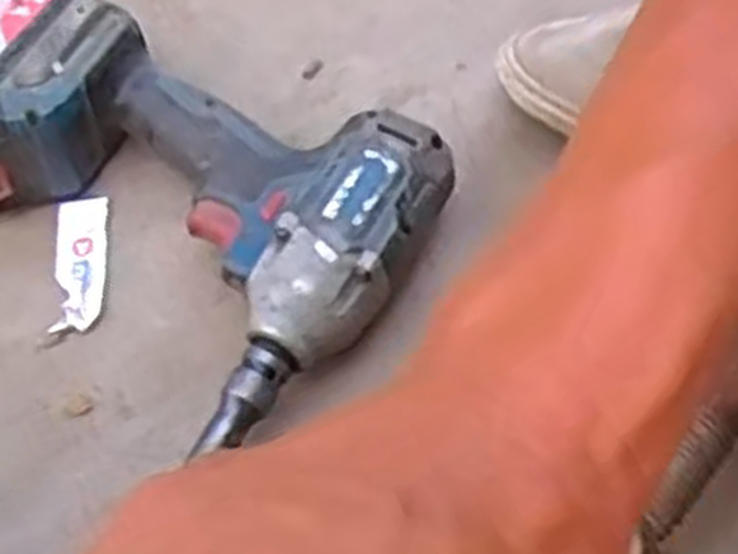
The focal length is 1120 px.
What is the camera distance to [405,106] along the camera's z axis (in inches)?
23.62

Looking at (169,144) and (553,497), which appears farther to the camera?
(169,144)

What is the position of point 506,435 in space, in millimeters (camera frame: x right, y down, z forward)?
(25, 29, 208)

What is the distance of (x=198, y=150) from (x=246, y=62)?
0.370 feet

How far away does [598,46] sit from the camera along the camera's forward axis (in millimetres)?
559

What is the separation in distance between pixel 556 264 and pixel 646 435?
0.039 metres

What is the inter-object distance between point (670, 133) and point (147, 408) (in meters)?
0.331

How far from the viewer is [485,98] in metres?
0.601

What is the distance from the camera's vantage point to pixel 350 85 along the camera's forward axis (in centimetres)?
60.4

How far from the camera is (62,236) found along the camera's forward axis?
1.791 feet

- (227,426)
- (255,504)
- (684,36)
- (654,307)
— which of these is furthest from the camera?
(227,426)

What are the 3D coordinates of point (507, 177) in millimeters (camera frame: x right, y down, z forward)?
(71, -51, 578)

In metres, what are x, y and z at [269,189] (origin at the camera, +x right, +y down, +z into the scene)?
(-0.046, -0.040, 0.511)

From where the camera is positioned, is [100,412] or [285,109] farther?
[285,109]

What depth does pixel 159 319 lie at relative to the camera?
52.4 cm

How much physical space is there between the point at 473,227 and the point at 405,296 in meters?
0.058

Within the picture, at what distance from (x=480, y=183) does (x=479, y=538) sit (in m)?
0.393

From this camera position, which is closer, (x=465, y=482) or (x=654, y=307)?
(x=465, y=482)

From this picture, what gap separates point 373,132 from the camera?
516 mm

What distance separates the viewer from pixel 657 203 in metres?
0.226

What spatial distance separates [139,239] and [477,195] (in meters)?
0.170

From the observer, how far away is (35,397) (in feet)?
1.648

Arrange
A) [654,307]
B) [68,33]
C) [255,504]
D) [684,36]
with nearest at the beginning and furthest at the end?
[255,504] → [654,307] → [684,36] → [68,33]
